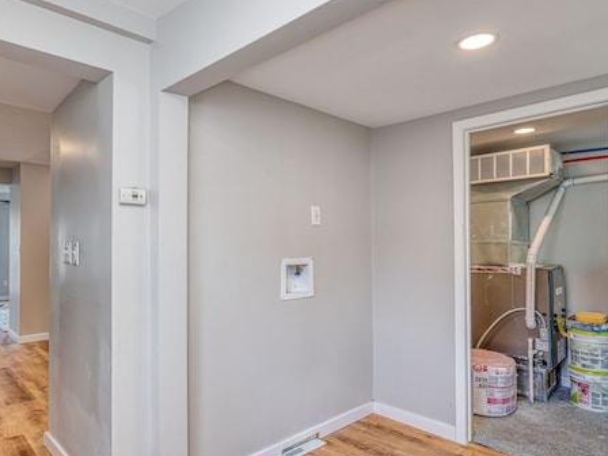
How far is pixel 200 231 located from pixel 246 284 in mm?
434

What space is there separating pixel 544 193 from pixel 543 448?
7.55 ft

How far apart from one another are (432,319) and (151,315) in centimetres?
195

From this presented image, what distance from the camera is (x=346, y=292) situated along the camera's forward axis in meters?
3.06

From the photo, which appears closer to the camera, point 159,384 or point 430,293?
point 159,384

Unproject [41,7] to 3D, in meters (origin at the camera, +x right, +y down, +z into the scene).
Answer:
(-1.05, -0.88, 1.59)

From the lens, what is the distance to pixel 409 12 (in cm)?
168

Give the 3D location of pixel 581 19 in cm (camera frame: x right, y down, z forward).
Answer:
(109, -82, 181)

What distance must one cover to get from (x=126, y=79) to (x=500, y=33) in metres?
1.65

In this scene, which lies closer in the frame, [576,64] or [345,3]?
[345,3]

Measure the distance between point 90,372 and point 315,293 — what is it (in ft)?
4.72

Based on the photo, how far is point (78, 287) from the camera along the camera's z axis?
2149 mm

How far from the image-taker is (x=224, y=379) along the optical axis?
7.35ft

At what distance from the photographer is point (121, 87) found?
1870 mm

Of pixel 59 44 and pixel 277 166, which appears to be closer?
pixel 59 44

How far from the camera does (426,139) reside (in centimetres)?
306

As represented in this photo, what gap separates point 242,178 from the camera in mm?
2374

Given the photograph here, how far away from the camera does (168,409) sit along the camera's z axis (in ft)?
6.21

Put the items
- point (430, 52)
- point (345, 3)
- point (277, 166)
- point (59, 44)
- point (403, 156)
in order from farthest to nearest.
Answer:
1. point (403, 156)
2. point (277, 166)
3. point (430, 52)
4. point (59, 44)
5. point (345, 3)

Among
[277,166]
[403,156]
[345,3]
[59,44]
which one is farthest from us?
[403,156]

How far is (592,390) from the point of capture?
135 inches

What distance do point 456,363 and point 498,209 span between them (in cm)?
160

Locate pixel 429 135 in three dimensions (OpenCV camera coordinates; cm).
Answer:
(86, -64, 305)
